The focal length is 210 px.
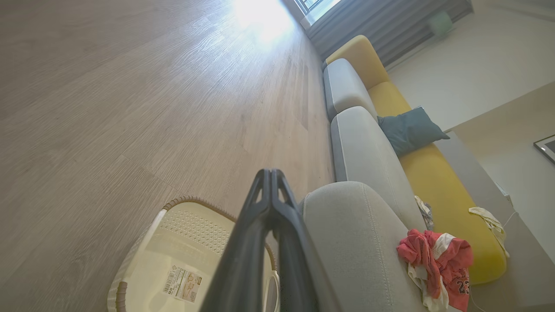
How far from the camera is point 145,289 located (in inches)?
15.51

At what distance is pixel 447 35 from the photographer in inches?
109.12

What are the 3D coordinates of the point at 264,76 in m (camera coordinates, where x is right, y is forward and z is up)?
(-0.065, 1.284, 0.451)

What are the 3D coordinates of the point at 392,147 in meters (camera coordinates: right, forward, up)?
(0.902, 1.619, 0.018)

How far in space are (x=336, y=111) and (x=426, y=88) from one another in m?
1.466

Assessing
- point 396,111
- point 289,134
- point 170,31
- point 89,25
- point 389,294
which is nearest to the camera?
point 389,294

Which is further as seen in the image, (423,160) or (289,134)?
(423,160)

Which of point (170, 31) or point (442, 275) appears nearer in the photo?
point (442, 275)

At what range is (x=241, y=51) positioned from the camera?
1.186m

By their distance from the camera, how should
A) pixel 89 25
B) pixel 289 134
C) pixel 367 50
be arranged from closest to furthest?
1. pixel 89 25
2. pixel 289 134
3. pixel 367 50

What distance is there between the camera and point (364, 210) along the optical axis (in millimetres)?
618

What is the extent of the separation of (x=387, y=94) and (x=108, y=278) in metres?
2.680

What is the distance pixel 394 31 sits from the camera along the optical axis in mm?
2981

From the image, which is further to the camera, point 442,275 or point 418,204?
point 418,204

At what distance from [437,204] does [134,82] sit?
1.718 meters

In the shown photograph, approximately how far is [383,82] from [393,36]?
995mm

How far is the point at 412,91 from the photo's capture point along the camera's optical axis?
8.570 ft

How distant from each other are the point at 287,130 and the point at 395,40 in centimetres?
294.3

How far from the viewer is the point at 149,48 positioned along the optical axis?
0.679 meters

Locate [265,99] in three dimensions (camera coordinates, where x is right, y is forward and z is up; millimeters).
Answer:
(-54, 1147, 275)

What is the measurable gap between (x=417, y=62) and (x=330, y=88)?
172.5cm

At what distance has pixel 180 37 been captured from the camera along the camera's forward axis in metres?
0.823

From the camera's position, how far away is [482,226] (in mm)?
1158
